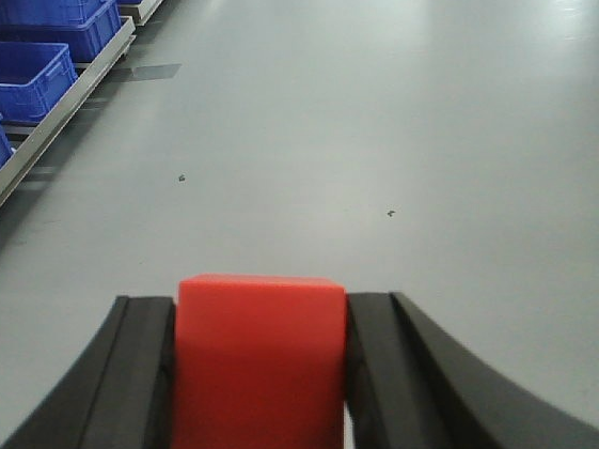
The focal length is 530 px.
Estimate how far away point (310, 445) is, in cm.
10.9
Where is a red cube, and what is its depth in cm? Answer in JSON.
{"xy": [259, 365], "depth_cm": 10.9}
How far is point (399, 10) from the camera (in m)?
2.374
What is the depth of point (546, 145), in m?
1.524
